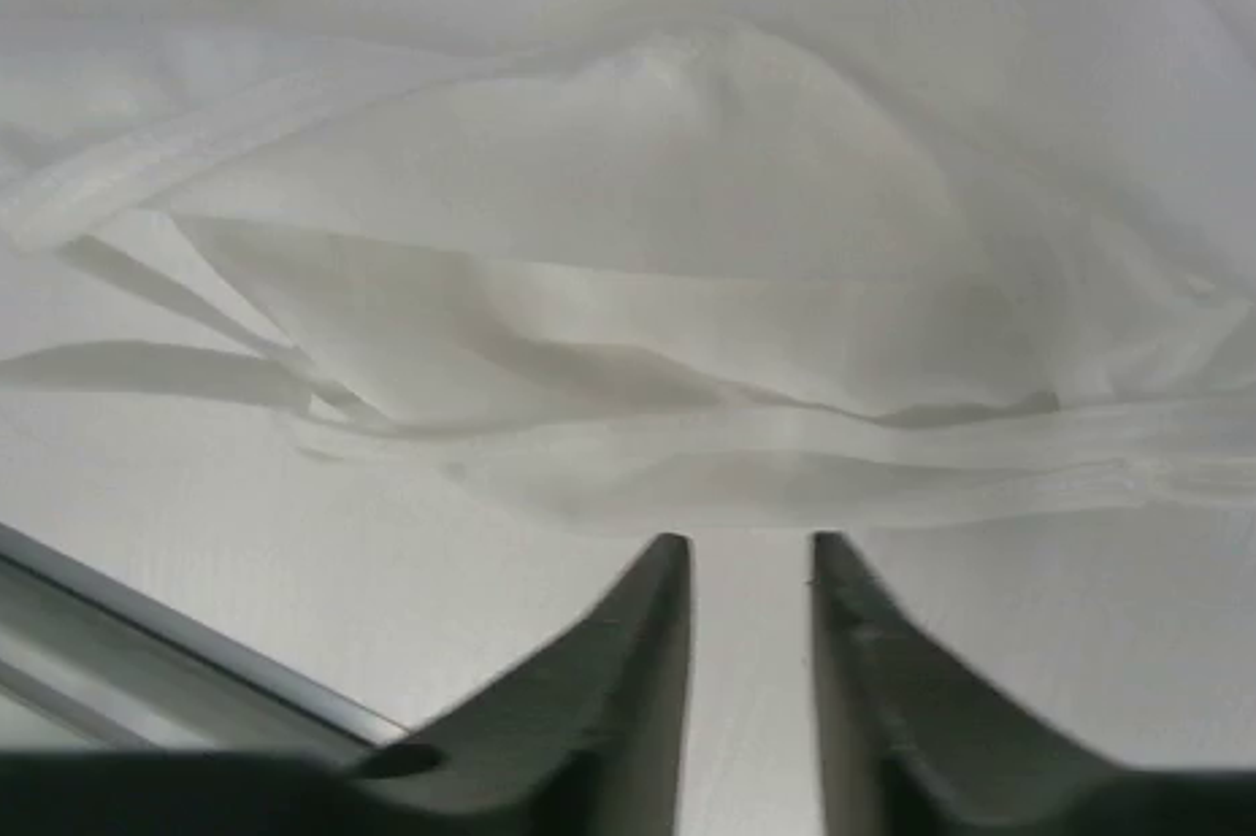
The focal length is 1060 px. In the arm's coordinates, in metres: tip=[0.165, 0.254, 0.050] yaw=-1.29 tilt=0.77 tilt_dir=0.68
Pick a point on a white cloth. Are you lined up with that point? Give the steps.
White cloth: at (683, 147)
Spot straight below the gripper: (834, 489)
Gap right in the image ≈ -0.025 m
Gap up in the image ≈ 0.059 m
Image right, in the arm's axes = (cos(yaw), sin(yaw)) = (cos(-1.29), sin(-1.29)) = (0.277, -0.961)
Image up, in the arm's axes = (-sin(yaw), cos(yaw)) = (0.961, 0.277)
Move = gap right × image right + gap up × image up = -0.025 × (0.277, -0.961) + 0.059 × (0.961, 0.277) = (0.050, 0.040) m
New position = tip + move = (0.165, 0.254) + (0.050, 0.040) = (0.215, 0.294) m
Distance to move = √(0.050² + 0.040²) = 0.064 m
Lined up (within 0.02 m)? 0.064 ≥ 0.02, so no
